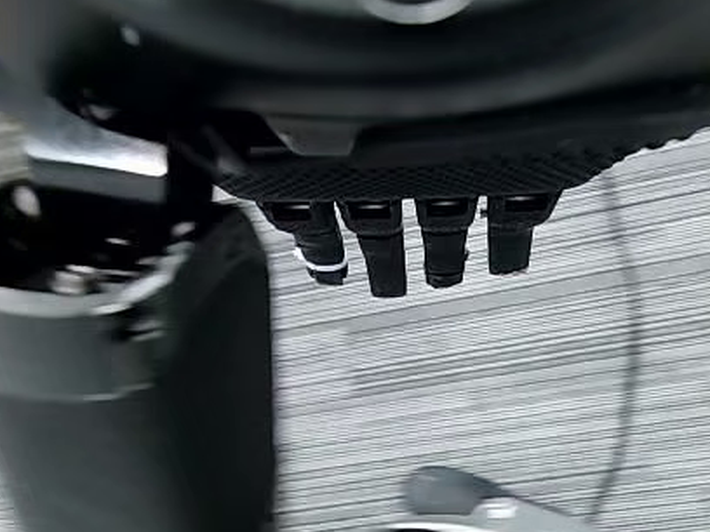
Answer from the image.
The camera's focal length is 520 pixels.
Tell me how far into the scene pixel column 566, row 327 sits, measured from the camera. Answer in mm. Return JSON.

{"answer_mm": 573}

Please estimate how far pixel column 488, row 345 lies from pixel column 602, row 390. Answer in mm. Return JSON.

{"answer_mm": 132}

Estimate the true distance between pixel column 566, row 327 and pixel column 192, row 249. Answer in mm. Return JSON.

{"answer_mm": 573}

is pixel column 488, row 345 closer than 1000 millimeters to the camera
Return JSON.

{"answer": true}

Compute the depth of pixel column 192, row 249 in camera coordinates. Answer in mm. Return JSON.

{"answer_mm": 67}

